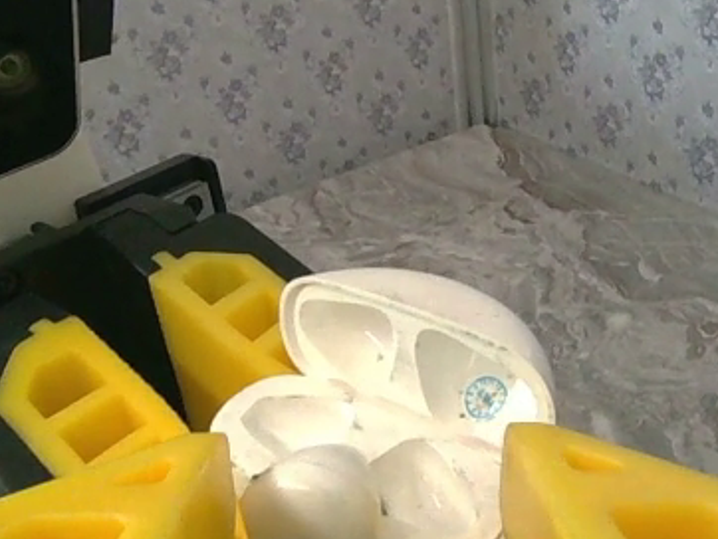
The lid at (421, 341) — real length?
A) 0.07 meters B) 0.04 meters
B)
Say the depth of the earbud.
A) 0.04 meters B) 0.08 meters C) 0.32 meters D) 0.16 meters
B)
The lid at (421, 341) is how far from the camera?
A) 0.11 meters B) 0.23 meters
A)
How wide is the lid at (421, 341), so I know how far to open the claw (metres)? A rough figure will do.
0.02 meters.
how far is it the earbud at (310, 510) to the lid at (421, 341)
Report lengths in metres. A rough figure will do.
0.03 meters.
